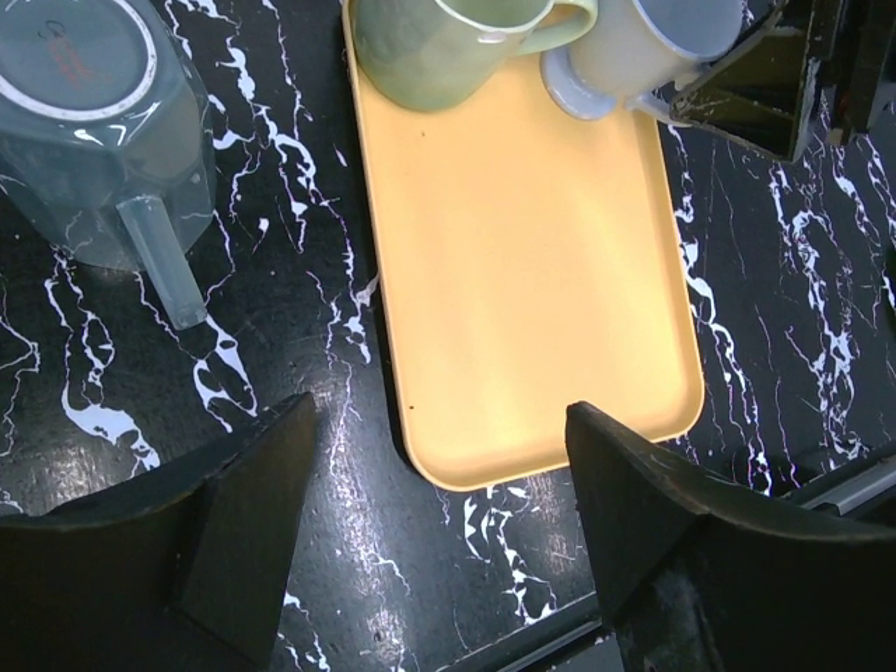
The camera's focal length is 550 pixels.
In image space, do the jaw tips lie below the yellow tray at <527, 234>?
yes
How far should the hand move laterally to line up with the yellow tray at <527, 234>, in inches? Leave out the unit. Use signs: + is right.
+2.0
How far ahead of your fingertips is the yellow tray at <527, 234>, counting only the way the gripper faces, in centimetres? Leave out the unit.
19.6
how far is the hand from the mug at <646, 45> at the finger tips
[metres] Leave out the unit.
0.257
